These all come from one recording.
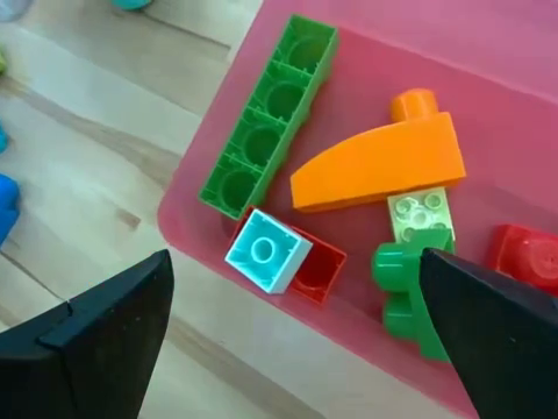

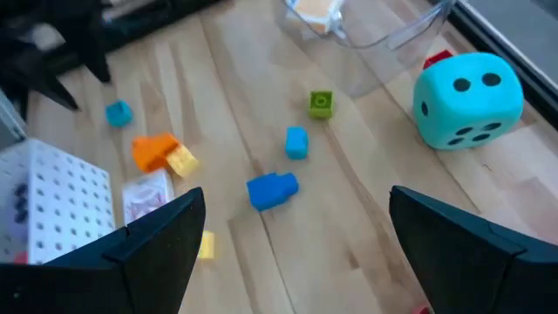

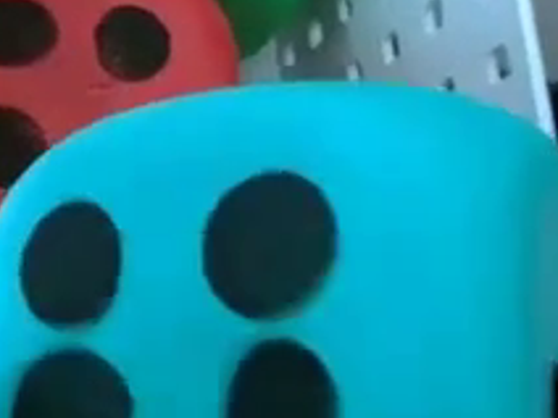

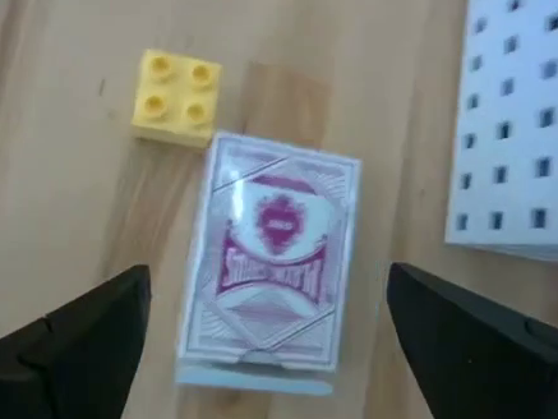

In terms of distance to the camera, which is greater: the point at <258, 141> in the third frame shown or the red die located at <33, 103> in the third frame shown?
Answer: The red die located at <33, 103> in the third frame shown.
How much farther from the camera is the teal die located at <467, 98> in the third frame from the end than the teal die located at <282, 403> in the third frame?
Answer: 18.6 cm.
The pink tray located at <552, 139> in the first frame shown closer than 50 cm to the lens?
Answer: Yes.
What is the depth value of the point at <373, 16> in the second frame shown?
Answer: 44.9 cm.
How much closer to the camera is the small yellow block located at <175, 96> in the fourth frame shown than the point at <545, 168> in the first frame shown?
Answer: 6.6 cm.
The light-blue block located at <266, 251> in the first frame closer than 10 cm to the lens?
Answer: No.
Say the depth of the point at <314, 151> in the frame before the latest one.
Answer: 9.7 cm.
